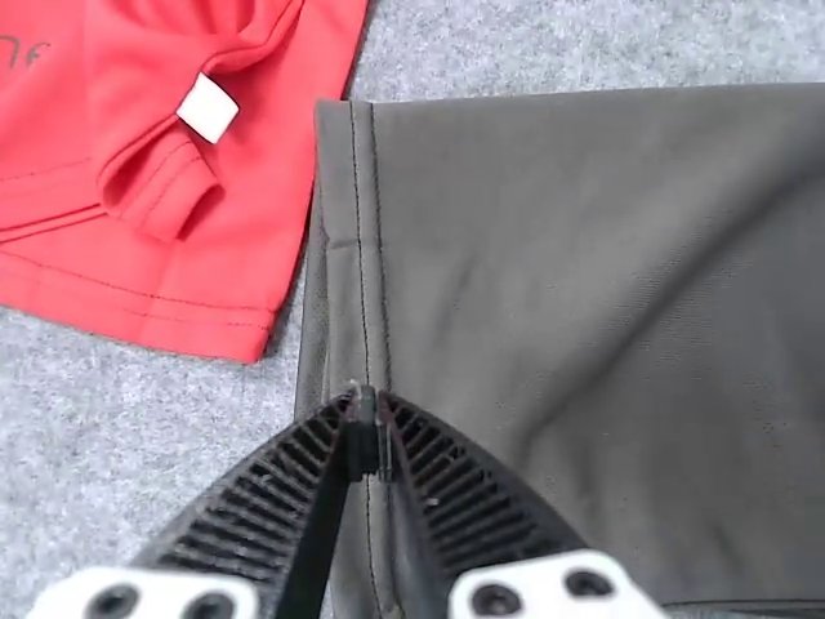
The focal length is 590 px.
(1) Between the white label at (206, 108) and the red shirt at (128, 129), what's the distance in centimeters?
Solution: I'd say 2.6 centimetres.
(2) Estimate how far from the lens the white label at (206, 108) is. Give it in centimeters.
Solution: Maybe 19.0 centimetres.
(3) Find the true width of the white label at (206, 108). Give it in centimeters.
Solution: I'd put it at 1.7 centimetres.
